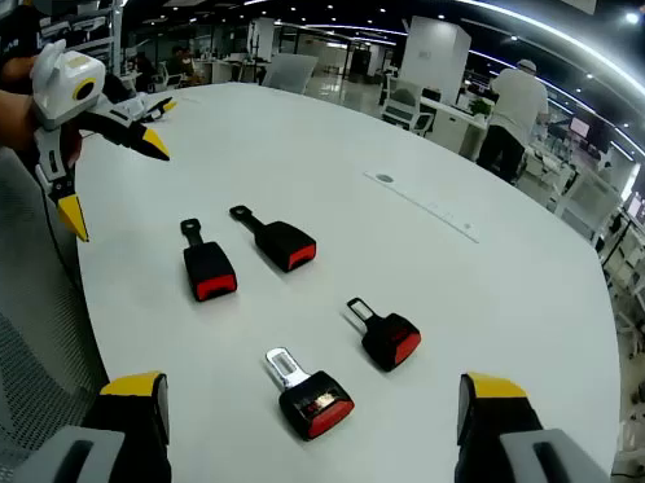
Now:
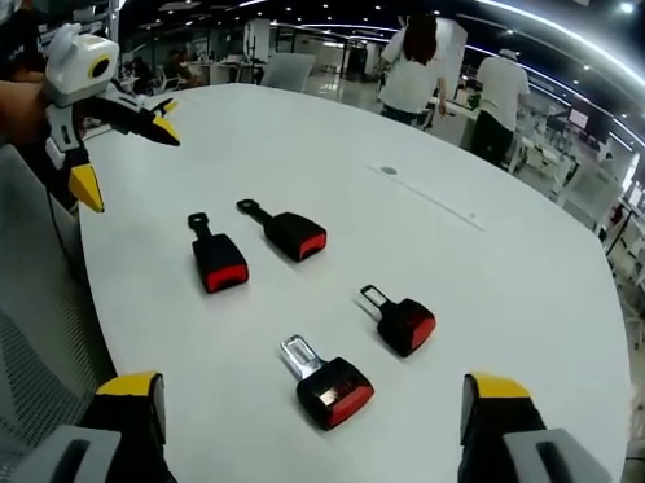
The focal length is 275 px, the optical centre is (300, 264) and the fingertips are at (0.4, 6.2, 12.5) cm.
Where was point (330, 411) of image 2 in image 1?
[310, 422]
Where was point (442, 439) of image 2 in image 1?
[424, 452]
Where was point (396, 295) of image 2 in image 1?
[383, 310]
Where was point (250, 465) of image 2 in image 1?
[235, 472]
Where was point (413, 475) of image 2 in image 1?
out of view
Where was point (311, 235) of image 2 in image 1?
[301, 245]
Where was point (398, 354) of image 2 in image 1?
[381, 368]
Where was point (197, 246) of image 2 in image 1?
[188, 254]
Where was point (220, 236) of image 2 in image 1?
[211, 244]
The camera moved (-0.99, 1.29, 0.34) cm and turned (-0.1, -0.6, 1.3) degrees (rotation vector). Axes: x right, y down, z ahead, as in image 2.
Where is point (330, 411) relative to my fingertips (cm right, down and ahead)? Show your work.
In image 1: (310, 422)
Lens distortion: too large to triangulate
Depth ≈ 18.9 cm
Right of the camera ≈ 2.3 cm
Down from the camera ≈ 11.3 cm
From the fingertips = (right, down, depth) − fingertips = (2.3, 11.3, 18.9) − (0.4, 6.2, 12.5) = (1.9, 5.1, 6.4) cm
Between the fingers? no
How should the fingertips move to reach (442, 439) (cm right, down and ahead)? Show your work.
In image 1: (424, 452)
Lens distortion: too large to triangulate
Depth ≈ 18.8 cm
Right of the camera ≈ 12.9 cm
Down from the camera ≈ 16.0 cm
From the fingertips = (right, down, depth) − fingertips = (12.9, 16.0, 18.8) − (0.4, 6.2, 12.5) = (12.5, 9.8, 6.3) cm
Between the fingers? no
